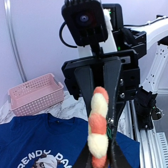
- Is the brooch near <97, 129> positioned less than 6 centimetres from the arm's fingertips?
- Yes.
